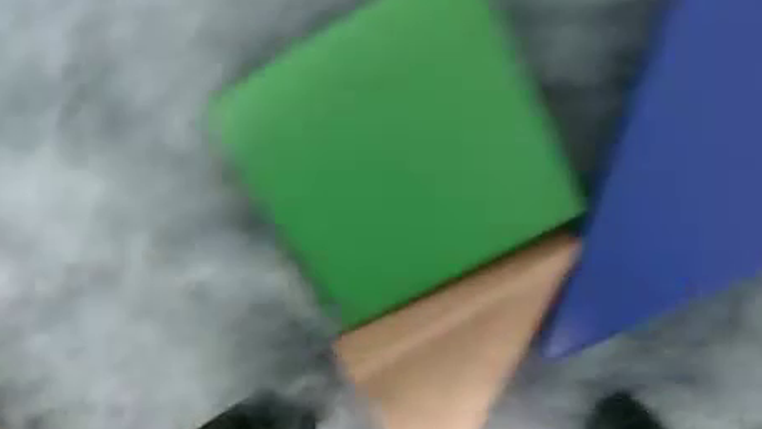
Find the distance between the tan triangle seen at (434, 361) and the larger blue triangle seen at (749, 161). [cm] Roughly is fine. Digits only.
5

Would you mind estimating how wide the green square seen at (394, 142) is (cm)? Roughly is fine. Digits only.
3

Give the depth of the green square seen at (394, 142) relative to the camera. [cm] Roughly is fine. Digits only.
9

